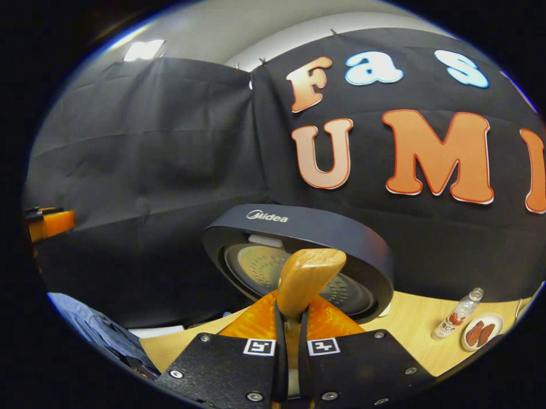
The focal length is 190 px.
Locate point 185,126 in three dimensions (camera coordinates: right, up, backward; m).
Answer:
(-0.459, 0.454, -0.789)

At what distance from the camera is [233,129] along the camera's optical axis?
0.921 m

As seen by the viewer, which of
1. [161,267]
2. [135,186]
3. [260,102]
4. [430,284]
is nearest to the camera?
[430,284]

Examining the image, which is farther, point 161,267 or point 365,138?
point 161,267

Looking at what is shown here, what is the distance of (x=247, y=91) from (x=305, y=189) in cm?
85.3

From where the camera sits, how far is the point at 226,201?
93.5 centimetres

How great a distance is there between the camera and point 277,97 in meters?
0.826

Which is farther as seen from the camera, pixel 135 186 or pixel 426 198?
pixel 135 186

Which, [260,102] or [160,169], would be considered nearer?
[160,169]

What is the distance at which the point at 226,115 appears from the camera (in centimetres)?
89.2

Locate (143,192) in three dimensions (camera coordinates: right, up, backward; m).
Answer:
(-0.626, 0.069, -0.719)

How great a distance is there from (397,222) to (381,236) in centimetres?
8.5

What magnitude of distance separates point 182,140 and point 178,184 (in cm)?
25.0

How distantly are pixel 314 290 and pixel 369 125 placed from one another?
24.67 inches

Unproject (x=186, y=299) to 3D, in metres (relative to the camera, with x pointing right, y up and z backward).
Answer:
(-0.510, -0.604, -0.834)

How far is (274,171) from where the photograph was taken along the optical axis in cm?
94.5

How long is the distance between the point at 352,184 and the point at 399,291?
51.8cm

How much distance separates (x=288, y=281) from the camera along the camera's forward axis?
0.090m

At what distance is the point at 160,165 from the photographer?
745mm

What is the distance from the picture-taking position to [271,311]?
0.097m

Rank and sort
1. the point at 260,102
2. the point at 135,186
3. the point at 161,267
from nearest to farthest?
the point at 135,186 < the point at 161,267 < the point at 260,102

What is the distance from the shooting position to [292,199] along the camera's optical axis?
0.897m

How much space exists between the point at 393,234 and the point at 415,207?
13.6 centimetres
